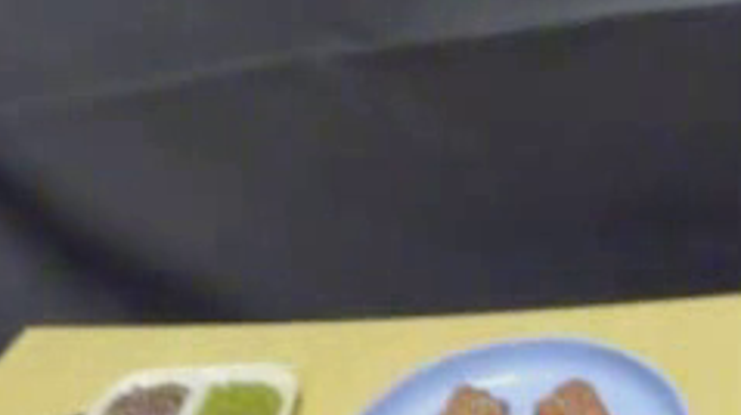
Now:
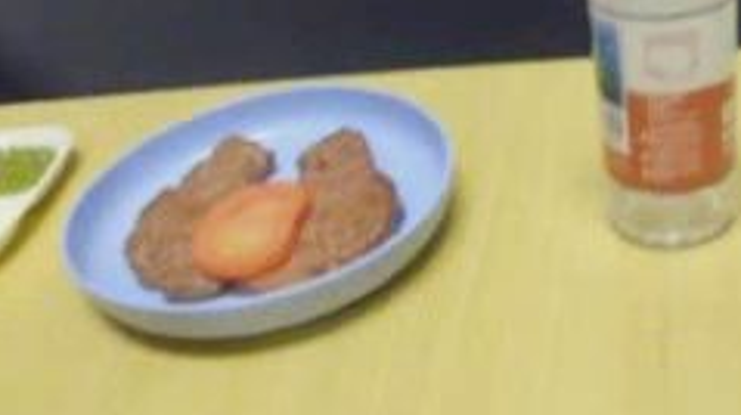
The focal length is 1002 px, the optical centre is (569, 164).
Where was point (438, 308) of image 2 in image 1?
out of view
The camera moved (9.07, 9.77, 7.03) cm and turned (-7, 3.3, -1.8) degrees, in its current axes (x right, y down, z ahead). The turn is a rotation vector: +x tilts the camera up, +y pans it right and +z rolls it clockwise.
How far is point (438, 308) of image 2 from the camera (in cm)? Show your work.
Same point in image 1: out of view, so can't triangulate
Estimated depth ≈ 45.0 cm
